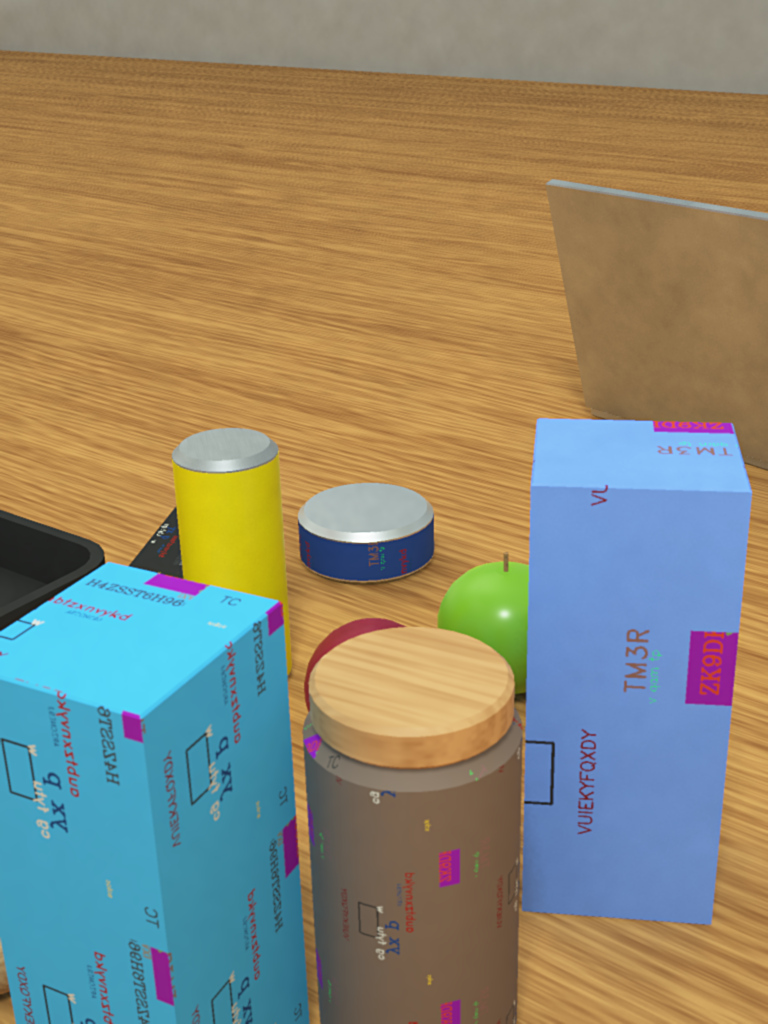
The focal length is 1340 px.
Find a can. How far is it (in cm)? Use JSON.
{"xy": [366, 533], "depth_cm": 80.2}
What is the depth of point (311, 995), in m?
0.508
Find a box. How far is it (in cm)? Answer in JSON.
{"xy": [630, 664], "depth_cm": 49.3}
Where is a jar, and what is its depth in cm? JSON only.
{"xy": [414, 829], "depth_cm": 41.5}
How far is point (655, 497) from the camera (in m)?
0.465
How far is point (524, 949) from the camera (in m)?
0.528
